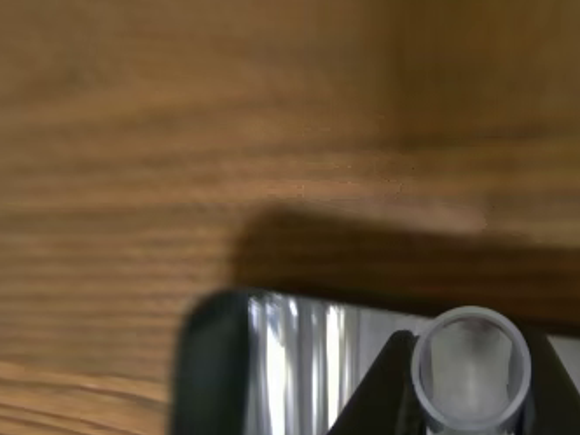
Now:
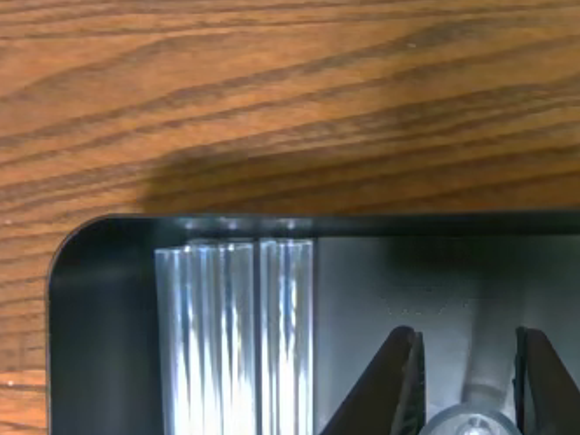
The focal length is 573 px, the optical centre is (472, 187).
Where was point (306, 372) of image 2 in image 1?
hidden
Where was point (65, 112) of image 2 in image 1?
[168, 147]
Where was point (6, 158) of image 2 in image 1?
[105, 181]
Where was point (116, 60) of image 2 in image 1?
[222, 105]
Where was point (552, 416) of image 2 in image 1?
on the gripper
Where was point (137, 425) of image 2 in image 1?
out of view
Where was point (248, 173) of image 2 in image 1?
[340, 232]
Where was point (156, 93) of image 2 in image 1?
[258, 143]
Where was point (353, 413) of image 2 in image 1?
on the gripper
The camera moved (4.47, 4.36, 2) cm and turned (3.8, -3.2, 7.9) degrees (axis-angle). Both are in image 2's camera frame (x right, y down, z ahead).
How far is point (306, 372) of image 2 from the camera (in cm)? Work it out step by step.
Same point in image 1: hidden, so can't triangulate
Estimated depth: about 19.8 cm
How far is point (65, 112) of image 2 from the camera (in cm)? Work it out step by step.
Same point in image 1: (168, 147)
Lens distortion: small
With the camera's turn undone = (168, 147) rotated by (-3.8, 3.2, -7.9) degrees = (208, 224)
Shift in x = 208 - 65 = 143 px
Pixels from centre = 208 - 472 = -264 px
Depth = (focal length * move right - pixels from centre * move ahead) / shift = (573 * 4.47 - (-264) * 2) / 143 = (2561.31 - (-528)) / 143 = 3089.31 / 143 = 21.6 cm
